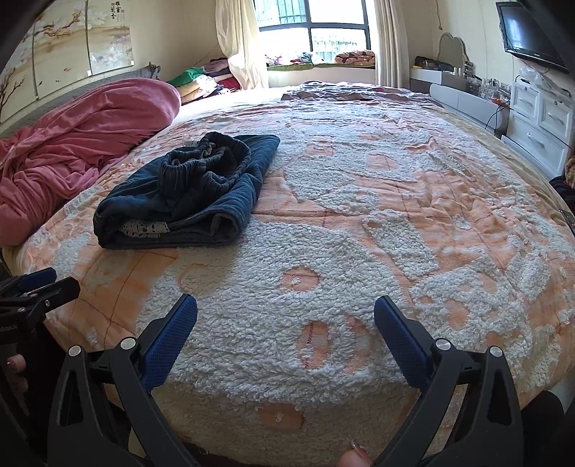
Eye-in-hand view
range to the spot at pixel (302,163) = 11.4 in
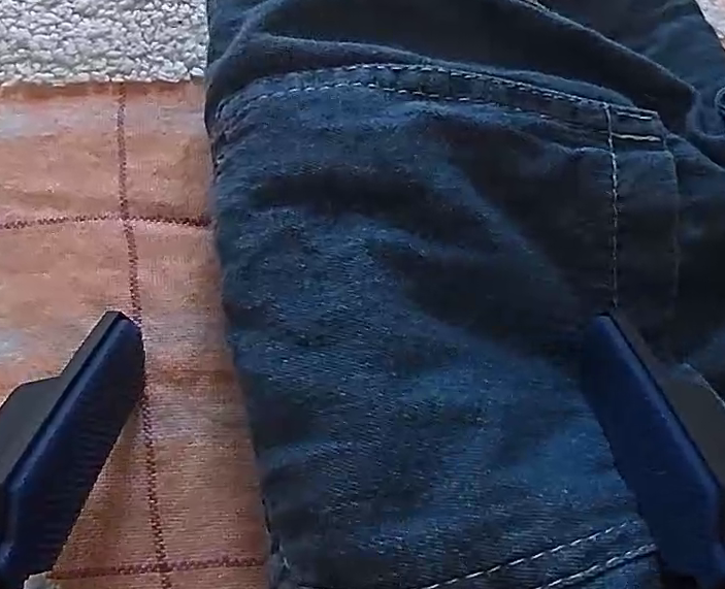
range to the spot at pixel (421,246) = 4.1 in
